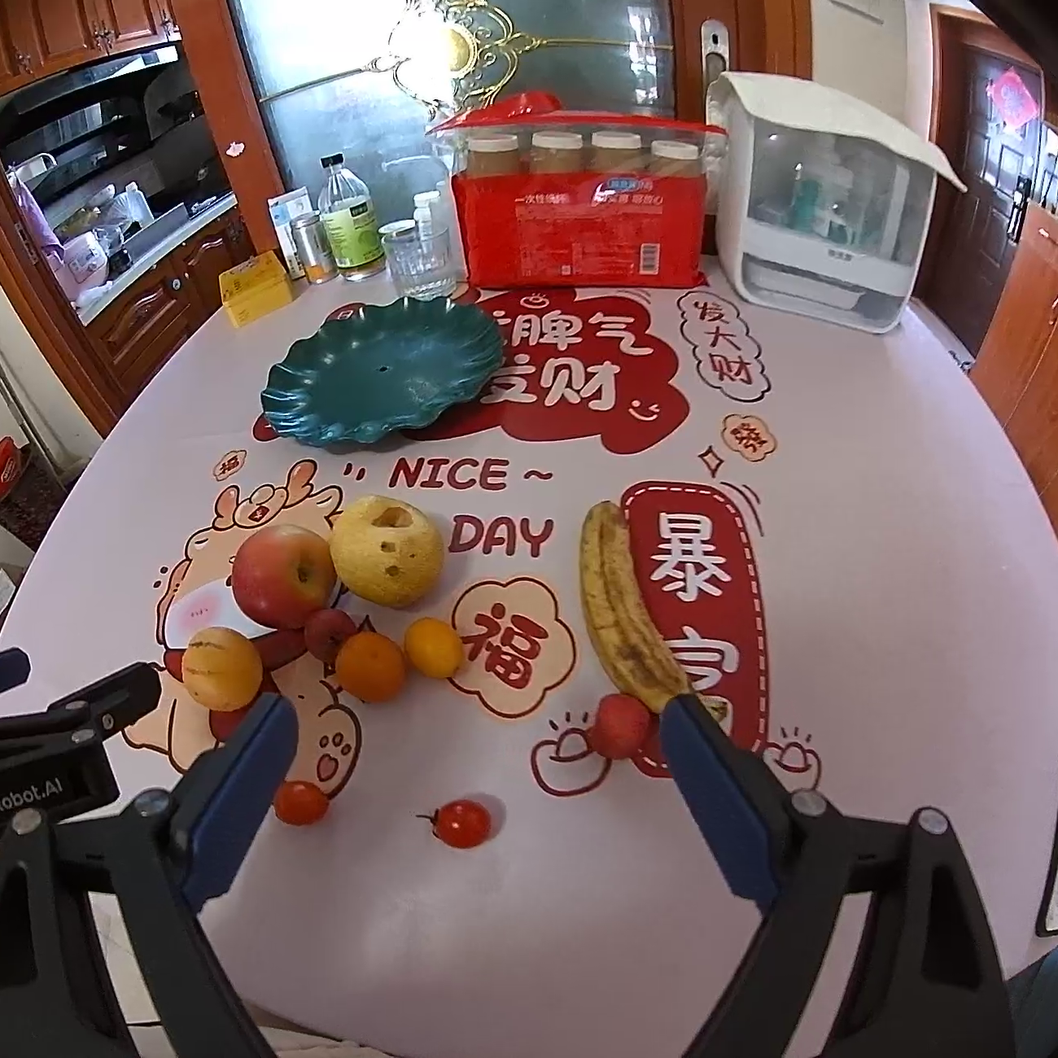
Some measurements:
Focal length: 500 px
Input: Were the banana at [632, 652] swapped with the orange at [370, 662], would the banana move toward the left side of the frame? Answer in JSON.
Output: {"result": "yes"}
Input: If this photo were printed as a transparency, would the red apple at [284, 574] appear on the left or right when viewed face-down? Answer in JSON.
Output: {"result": "right"}
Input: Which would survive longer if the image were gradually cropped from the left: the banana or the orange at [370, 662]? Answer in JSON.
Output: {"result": "the banana"}
